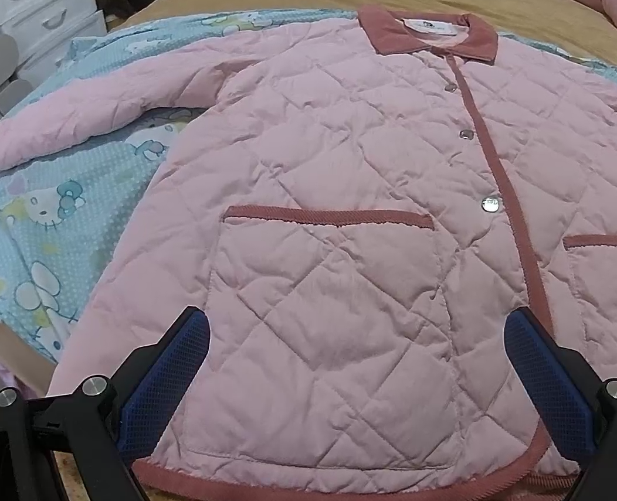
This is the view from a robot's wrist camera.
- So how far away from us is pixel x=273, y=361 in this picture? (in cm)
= 18.8
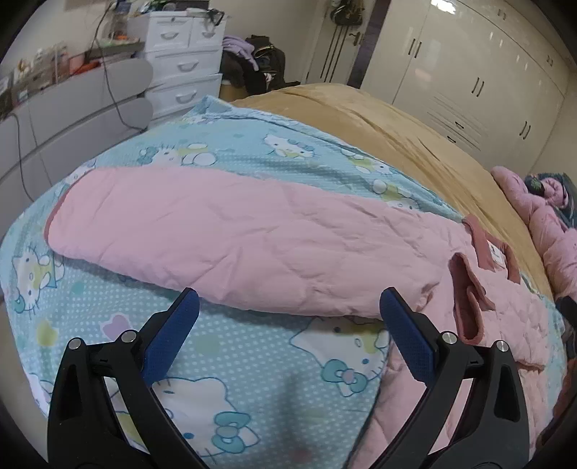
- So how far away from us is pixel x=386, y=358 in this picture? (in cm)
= 18.0
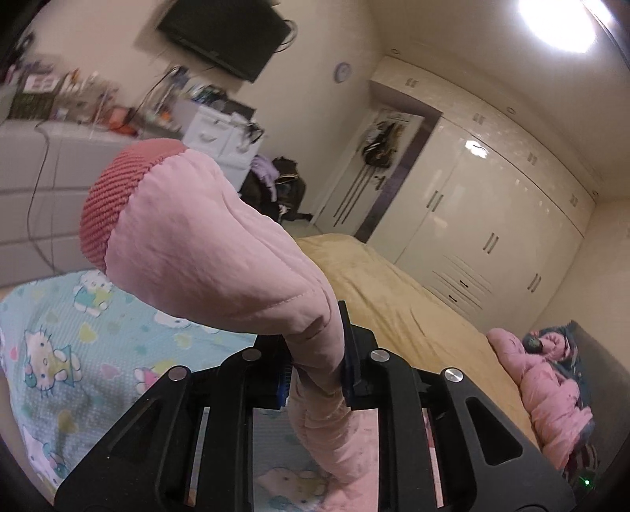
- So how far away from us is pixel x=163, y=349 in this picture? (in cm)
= 31.3
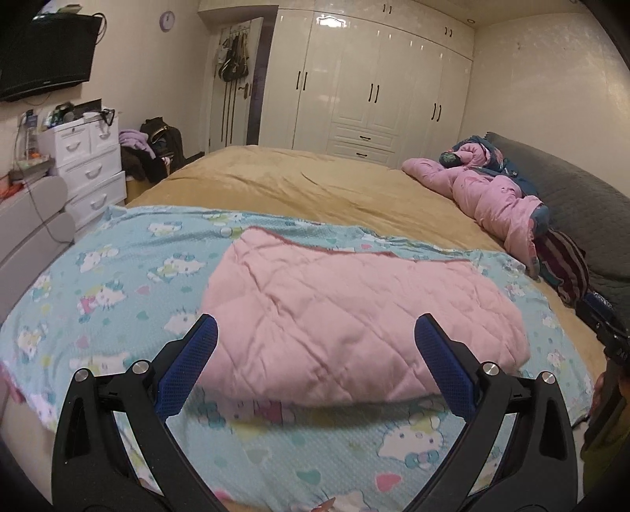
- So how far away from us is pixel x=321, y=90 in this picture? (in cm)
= 219.3
